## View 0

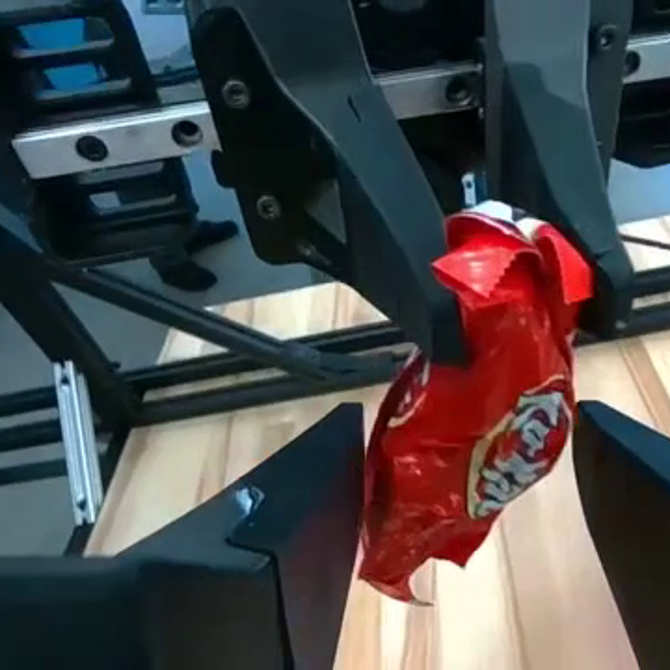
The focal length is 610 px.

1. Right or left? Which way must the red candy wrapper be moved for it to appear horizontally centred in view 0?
Left
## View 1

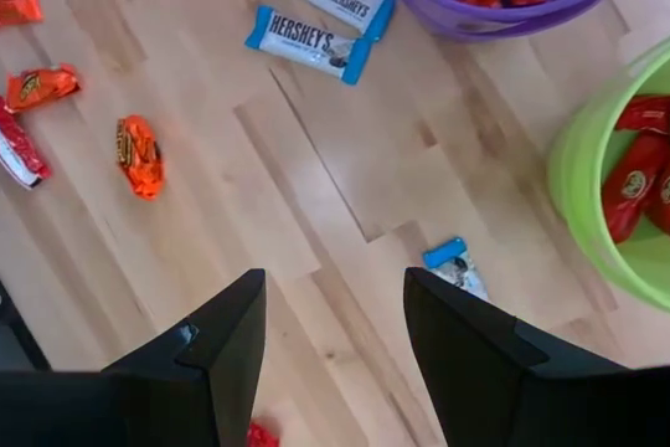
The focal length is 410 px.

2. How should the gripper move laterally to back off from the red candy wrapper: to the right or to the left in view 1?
Right
